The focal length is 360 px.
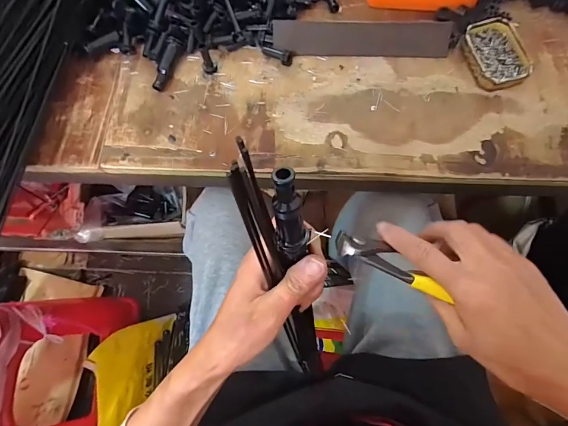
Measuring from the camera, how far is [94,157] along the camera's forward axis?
43.9cm

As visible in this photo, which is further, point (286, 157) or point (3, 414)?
point (3, 414)

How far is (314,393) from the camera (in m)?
0.436

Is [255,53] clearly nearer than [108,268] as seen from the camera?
Yes

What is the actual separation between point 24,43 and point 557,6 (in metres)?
0.634

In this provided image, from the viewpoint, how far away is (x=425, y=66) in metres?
0.438

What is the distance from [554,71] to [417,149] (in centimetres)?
19.7

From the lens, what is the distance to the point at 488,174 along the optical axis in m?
0.387

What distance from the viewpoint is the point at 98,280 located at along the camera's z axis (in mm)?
1144

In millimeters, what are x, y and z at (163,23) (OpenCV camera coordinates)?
(-148, -235, 460)

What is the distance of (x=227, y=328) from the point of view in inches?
10.47

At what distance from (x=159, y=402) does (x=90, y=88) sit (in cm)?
38.6

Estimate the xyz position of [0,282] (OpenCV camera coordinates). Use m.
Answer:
(-0.825, 0.205, 1.099)

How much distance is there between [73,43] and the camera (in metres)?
0.458

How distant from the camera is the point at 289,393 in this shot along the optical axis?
1.446 ft

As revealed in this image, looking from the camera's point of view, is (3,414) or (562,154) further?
(3,414)

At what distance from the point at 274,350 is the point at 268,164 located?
0.787ft

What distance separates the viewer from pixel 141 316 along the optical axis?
1105 millimetres

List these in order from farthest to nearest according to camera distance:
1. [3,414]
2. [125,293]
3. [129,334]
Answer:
[125,293], [129,334], [3,414]

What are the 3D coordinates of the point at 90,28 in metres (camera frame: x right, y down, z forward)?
(-0.242, -0.232, 0.474)

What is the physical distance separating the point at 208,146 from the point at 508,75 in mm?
366

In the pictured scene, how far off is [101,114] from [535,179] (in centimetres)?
51.4

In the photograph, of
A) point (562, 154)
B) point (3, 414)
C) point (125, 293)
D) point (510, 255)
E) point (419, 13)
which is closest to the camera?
point (510, 255)
